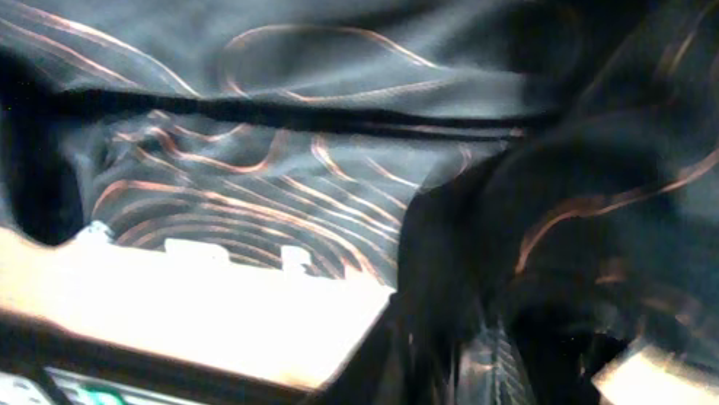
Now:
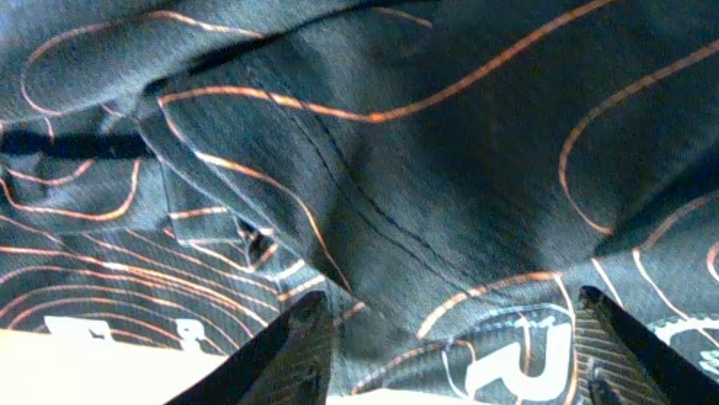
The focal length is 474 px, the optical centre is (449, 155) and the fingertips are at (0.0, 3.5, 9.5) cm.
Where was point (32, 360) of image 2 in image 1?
[145, 272]
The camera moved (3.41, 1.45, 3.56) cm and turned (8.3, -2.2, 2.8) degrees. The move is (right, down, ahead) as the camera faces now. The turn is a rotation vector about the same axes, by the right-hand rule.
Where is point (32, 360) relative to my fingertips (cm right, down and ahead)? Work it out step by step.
In image 1: (145, 272)
Lens distortion: small
With the camera's turn undone = (145, 272) rotated by (-8.3, 2.2, -2.8) degrees = (164, 359)
Shift in x = 164 - 32 = 132 px
Pixels from centre = 164 - 449 = -285 px
Depth = (focal length * move right - pixels from centre * move ahead) / shift = (474 * 3.41 - (-285) * 3.56) / 132 = (1616.34 - (-1014.6)) / 132 = 2630.94 / 132 = 19.9 cm
Right of the camera: about -17.7 cm
Down from the camera: about 8.7 cm
From the fingertips = (right, down, depth) - fingertips = (-17.7, 8.7, 19.9) - (0.0, 3.5, 9.5) = (-17.7, 5.2, 10.4) cm
If I closed now, would that point be between the fingertips? no
